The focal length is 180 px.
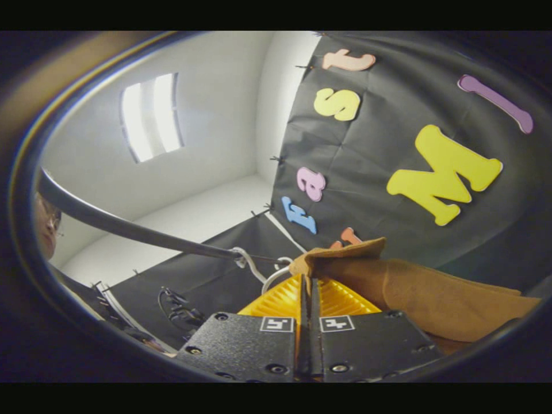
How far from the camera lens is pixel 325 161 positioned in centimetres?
69.7

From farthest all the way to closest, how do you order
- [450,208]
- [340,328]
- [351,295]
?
[450,208] → [351,295] → [340,328]

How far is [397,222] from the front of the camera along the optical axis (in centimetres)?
52.3

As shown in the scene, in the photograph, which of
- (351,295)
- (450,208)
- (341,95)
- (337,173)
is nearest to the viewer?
(351,295)

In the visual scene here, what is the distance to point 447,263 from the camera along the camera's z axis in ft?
1.150

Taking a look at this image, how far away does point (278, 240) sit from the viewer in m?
1.196

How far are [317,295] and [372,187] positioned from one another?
58.1cm

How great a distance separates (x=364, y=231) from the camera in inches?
26.69

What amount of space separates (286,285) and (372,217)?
619mm

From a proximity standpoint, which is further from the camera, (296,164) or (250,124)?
(250,124)

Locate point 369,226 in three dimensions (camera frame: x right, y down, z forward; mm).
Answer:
(384, 87, 644)

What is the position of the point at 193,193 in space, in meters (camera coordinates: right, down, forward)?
(-0.889, -0.178, 1.685)

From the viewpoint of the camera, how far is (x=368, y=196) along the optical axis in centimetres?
58.9

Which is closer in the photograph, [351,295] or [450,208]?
[351,295]

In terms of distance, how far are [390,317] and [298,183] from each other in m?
0.897

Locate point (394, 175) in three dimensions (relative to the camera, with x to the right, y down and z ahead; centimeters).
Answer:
(36.8, -12.7, 45.2)

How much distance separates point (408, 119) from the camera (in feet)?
0.992

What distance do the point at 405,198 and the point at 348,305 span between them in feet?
1.787

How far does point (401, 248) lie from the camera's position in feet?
1.760

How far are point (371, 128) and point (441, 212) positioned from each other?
1.245 feet

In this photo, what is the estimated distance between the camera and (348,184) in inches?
25.78

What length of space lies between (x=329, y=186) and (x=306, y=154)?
0.684ft

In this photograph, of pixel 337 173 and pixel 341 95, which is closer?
pixel 341 95
